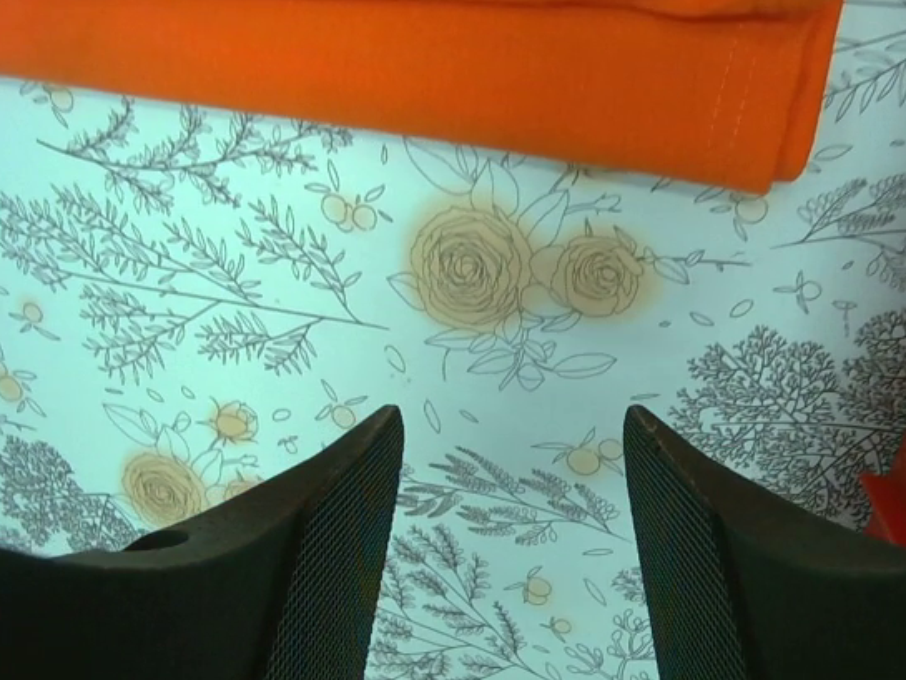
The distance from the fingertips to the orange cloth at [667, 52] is ten centimetres.
